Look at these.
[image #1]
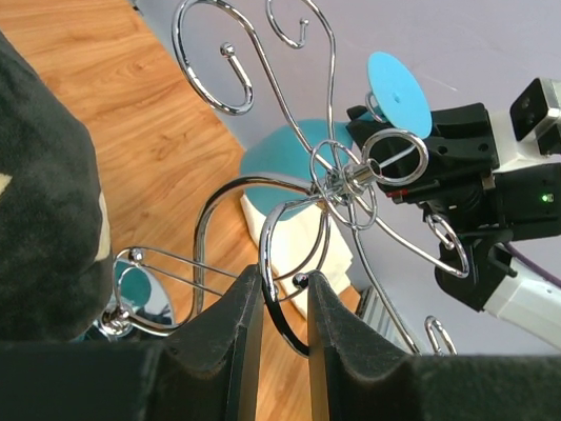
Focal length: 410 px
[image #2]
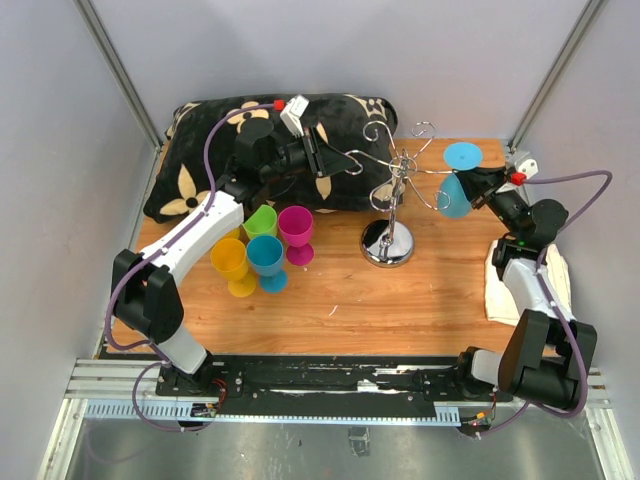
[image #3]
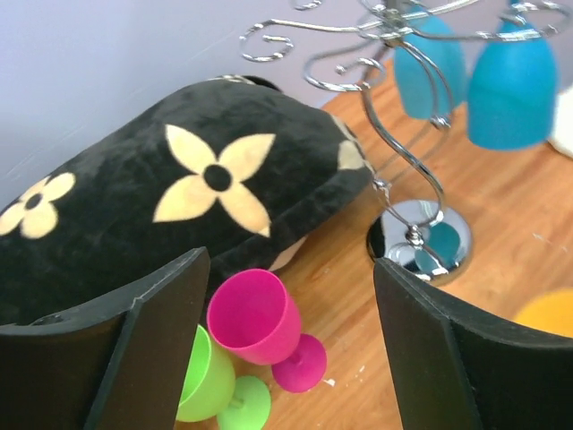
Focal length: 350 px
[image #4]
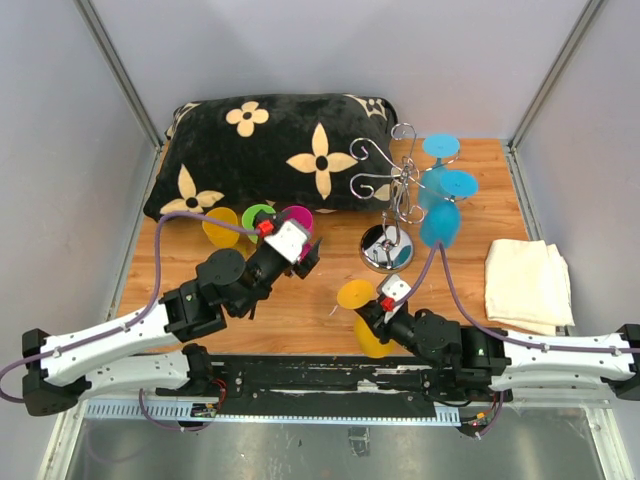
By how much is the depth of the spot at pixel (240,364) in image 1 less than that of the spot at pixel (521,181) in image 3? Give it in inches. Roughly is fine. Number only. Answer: 18
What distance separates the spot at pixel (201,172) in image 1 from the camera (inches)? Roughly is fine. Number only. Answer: 25
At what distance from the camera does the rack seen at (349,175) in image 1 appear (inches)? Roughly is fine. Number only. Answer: 9
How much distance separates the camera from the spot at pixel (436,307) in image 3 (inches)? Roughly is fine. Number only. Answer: 4
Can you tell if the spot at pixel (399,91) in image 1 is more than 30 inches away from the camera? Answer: no
